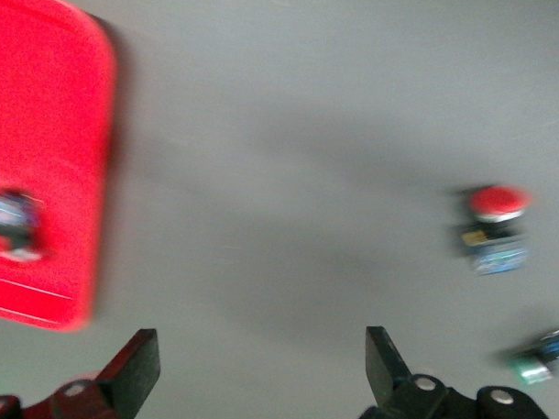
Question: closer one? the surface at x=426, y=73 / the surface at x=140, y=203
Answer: surface at x=426, y=73

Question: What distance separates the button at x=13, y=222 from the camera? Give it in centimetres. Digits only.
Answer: 33.8

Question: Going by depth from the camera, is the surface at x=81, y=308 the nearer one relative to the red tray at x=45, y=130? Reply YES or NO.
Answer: NO

